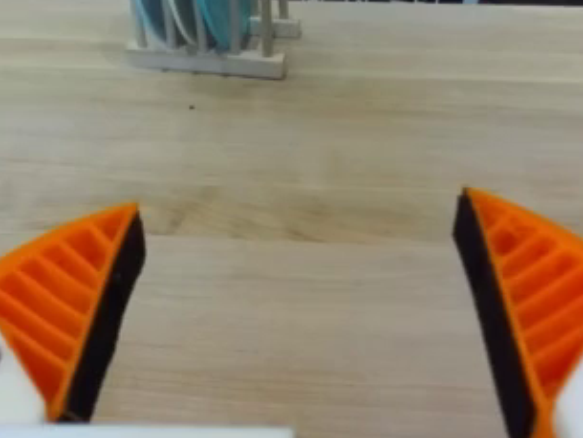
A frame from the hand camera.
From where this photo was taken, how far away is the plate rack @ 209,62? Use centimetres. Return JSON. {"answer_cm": 53.3}
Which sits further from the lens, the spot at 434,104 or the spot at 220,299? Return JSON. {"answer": "spot at 434,104"}
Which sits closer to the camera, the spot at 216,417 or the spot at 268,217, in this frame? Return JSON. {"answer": "spot at 216,417"}
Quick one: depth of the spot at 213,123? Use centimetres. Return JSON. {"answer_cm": 49.0}
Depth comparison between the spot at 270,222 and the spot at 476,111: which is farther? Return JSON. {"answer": "spot at 476,111"}
